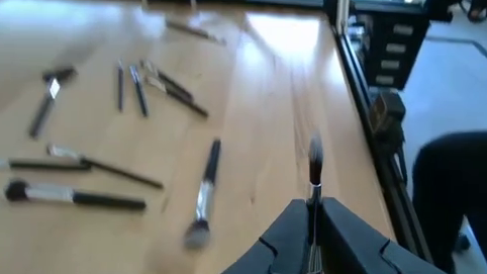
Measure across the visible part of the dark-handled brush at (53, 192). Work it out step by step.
True span ≈ 13.0 cm
Endpoints: (5, 189), (140, 199)
Apparent span = √((140 - 5)² + (199 - 189)²) = 135 px
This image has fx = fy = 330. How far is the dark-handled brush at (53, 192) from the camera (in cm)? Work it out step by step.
Depth = focal length × true span / apparent span = 330 × 13.0 / 135 = 31.8 cm
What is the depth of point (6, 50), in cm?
53.6
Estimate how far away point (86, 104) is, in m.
0.45
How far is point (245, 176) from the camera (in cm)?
37.6
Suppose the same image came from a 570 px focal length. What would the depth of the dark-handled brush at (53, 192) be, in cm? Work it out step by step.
Depth = focal length × true span / apparent span = 570 × 13.0 / 135 = 54.9 cm
